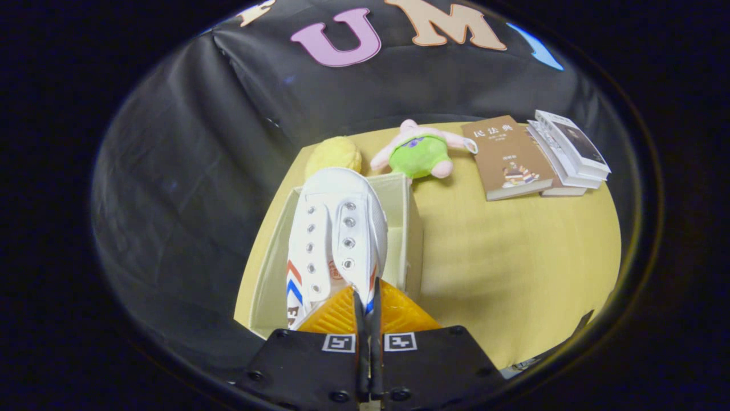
<question>From the viewpoint of this shot, is the pink-and-green plush toy at <419, 152> under 0.21 m away?</question>
<answer>nope</answer>
<question>Which is farther from the spot the photo was taken from, the brown book at <505, 157> or the yellow table at <513, 257>? Tell me briefly.</question>
<answer>Looks like the brown book.</answer>
<question>Please determine how far apart the pink-and-green plush toy at <419, 152> and point <395, 209> are. A rough figure will do. Answer in a sentence.</question>
<answer>It comes to 0.15 m.</answer>
